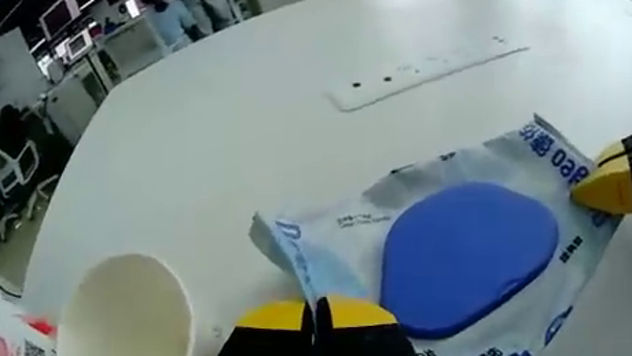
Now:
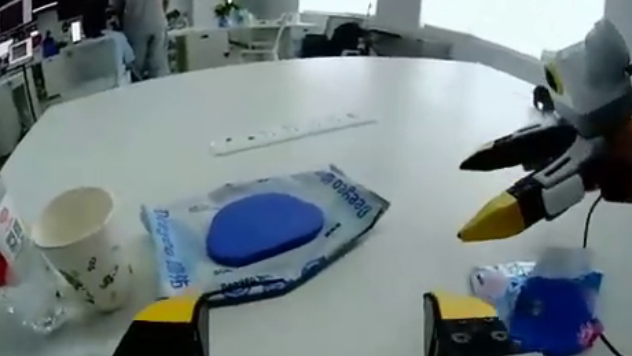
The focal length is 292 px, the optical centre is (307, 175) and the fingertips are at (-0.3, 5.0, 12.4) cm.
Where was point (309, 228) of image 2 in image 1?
[543, 252]
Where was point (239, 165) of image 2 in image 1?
[387, 122]
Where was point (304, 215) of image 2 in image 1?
[529, 224]
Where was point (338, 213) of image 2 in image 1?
[568, 216]
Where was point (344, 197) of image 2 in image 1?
[572, 183]
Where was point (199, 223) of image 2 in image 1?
[360, 249]
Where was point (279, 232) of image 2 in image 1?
[500, 265]
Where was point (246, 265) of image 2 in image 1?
[456, 335]
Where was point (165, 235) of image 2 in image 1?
[307, 276]
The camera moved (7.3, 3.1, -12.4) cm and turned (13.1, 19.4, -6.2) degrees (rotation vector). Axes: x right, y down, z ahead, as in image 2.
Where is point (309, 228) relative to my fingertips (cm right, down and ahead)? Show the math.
Same point in image 1: (543, 252)
Lens distortion: too large to triangulate
Depth by eye ~ 25.8 cm
Right of the camera = (x - centre x) * depth / focal length = (309 - 307) * 25.8 / 292 = 0.2 cm
Down from the camera = (y - centre y) * depth / focal length = (228 - 175) * 25.8 / 292 = 4.7 cm
From the fingertips = (right, down, depth) - fingertips = (0.2, 4.7, 25.8) - (-0.3, 5.0, 12.4) = (0.5, -0.3, 13.4) cm
Between the fingers? no
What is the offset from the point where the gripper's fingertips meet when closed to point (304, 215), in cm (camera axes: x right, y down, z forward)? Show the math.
Same point in image 1: (529, 224)
Lens distortion: too large to triangulate
Depth by eye ~ 27.2 cm
Right of the camera = (x - centre x) * depth / focal length = (304 - 307) * 27.2 / 292 = -0.3 cm
Down from the camera = (y - centre y) * depth / focal length = (215 - 175) * 27.2 / 292 = 3.7 cm
From the fingertips = (right, down, depth) - fingertips = (-0.3, 3.7, 27.2) - (-0.3, 5.0, 12.4) = (0.0, -1.3, 14.8) cm
Between the fingers? no
